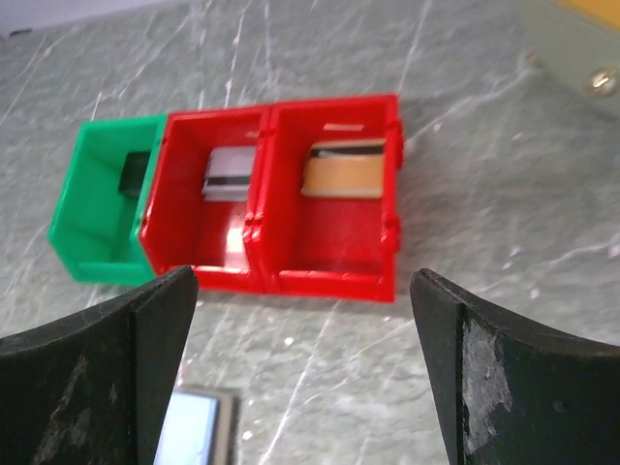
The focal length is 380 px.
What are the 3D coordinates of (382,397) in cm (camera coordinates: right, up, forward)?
(5.7, -14.8, 33.5)

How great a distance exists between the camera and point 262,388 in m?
0.37

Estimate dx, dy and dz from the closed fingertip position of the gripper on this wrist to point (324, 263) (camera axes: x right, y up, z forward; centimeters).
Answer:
(1.0, -1.8, 23.6)

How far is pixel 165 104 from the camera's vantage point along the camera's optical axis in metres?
0.52

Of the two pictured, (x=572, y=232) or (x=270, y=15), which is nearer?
(x=572, y=232)

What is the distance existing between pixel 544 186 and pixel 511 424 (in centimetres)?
33.6

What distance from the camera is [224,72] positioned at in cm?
50.8

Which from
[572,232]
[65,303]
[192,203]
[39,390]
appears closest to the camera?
[39,390]

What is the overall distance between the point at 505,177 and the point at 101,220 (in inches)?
17.65

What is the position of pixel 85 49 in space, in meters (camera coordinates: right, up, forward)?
(-0.376, 0.292, 0.611)

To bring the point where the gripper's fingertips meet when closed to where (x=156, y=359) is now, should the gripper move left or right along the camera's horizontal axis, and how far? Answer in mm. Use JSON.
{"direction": "left", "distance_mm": 45}

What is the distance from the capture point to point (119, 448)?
0.09 meters

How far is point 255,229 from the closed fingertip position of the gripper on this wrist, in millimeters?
189

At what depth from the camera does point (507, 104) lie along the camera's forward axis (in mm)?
385

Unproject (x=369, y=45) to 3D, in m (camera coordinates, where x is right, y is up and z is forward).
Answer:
(0.063, 0.222, 0.456)

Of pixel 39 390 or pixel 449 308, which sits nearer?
pixel 39 390

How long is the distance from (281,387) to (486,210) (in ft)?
0.85

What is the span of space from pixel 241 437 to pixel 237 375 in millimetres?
56

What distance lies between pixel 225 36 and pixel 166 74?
0.328ft

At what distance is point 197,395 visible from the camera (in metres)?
0.38

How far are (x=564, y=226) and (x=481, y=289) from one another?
3.63 inches

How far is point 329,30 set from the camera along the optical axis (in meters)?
0.48

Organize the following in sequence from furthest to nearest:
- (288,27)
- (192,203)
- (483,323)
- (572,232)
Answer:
(288,27), (192,203), (572,232), (483,323)

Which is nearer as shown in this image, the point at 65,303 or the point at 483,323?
the point at 483,323

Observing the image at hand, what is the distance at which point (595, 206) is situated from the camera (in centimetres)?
33.4

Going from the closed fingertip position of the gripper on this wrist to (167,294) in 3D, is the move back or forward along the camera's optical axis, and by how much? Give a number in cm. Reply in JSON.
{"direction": "back", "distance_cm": 2.6}

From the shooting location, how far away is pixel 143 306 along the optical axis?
0.11 metres
